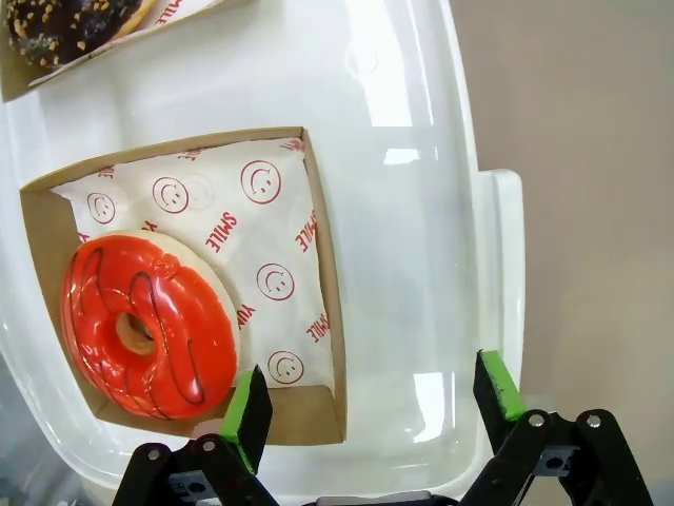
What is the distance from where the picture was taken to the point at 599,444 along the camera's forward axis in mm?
74

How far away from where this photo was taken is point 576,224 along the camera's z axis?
0.155 m

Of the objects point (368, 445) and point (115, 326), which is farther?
point (368, 445)

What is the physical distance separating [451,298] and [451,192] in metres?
0.046

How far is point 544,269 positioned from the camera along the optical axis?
0.534 feet

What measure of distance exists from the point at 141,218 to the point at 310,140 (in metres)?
0.087

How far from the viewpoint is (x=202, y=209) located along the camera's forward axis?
15.8 centimetres

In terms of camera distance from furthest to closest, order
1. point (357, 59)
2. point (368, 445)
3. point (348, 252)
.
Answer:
point (368, 445), point (348, 252), point (357, 59)

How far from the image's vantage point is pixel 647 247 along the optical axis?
15.5 centimetres

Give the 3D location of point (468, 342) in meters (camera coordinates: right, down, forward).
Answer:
(0.059, 0.038, 0.162)

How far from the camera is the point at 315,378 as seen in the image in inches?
7.02

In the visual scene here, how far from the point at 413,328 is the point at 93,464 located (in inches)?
9.80

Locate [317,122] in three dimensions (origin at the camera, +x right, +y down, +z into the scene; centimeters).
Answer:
(-0.7, -5.3, 14.4)

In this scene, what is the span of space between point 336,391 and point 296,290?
2.00 inches

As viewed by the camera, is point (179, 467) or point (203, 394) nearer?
point (179, 467)

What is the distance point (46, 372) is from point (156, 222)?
0.504 feet

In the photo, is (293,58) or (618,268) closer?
(293,58)

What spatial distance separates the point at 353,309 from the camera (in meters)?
0.166

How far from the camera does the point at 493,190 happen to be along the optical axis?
13.1 centimetres

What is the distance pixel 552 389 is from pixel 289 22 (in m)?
0.226

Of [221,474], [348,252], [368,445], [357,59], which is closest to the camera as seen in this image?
[221,474]

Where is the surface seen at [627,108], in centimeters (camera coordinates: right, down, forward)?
(14.1, -7.3, 13.6)

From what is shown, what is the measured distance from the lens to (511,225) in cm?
13.2
